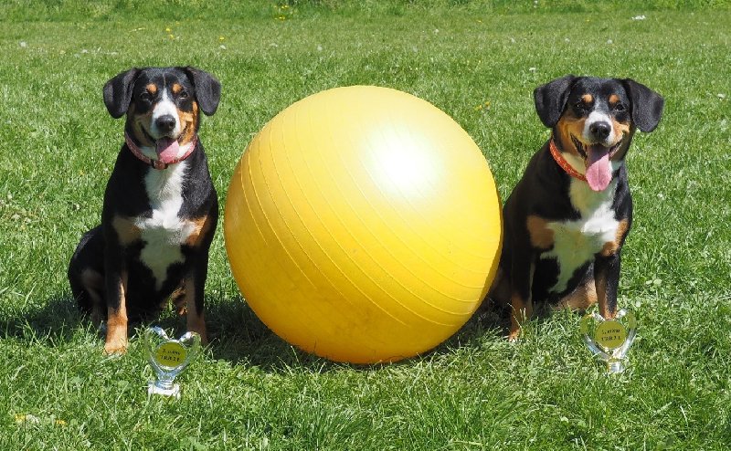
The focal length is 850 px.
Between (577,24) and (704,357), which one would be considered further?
(577,24)

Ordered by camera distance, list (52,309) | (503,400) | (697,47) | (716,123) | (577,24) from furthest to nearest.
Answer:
(577,24) → (697,47) → (716,123) → (52,309) → (503,400)

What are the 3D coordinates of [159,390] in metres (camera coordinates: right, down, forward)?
(-0.88, 0.71, 3.65)

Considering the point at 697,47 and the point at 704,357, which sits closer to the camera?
the point at 704,357

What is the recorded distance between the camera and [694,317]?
15.1 feet

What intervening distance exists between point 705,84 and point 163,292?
25.3ft

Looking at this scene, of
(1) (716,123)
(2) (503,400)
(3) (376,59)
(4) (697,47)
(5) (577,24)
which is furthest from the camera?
(5) (577,24)

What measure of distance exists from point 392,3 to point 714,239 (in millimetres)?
15576

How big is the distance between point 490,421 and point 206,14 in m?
17.3

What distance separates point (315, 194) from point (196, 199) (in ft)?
2.64

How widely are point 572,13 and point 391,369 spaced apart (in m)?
17.9

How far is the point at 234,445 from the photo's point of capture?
3346mm

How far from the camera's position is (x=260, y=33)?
16.5 metres

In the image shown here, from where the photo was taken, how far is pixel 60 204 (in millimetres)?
6254

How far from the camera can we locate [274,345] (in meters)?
4.37

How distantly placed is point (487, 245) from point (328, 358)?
3.10 feet

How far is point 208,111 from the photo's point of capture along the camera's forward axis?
427 centimetres

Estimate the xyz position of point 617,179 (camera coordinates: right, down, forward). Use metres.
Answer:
(1.26, -0.23, 4.27)

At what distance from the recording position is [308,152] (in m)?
3.76

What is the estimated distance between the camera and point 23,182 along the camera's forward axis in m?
6.52

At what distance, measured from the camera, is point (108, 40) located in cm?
1520

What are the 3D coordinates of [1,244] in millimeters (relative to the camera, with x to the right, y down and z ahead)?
(-2306, 119, 5395)

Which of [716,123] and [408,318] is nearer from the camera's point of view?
[408,318]
